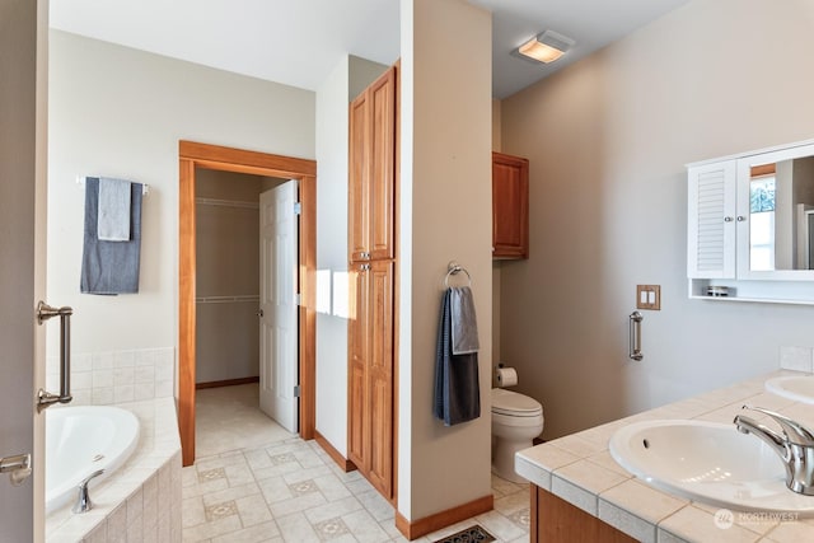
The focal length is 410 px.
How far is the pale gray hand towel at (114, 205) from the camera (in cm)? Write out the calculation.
Opposite edges: (115, 178), (113, 241)
True size ≈ 38.2 cm
Size in the image = √((115 − 113)² + (241 − 178)²) = 63 px
Distance = focal length × true size ÷ size in the image = 410 × 38.2 ÷ 63 = 248.6 cm
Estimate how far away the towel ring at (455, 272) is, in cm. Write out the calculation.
Opposite edges: (443, 281), (472, 280)
True size ≈ 14.5 cm
Size in the image = √((472 − 443)² + (281 − 280)²) = 29 px
Distance = focal length × true size ÷ size in the image = 410 × 14.5 ÷ 29 = 205.0 cm
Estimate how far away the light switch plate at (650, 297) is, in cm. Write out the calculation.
Opposite edges: (648, 284), (648, 310)
True size ≈ 14.8 cm
Size in the image = 310 − 284 = 26 px
Distance = focal length × true size ÷ size in the image = 410 × 14.8 ÷ 26 = 233.4 cm
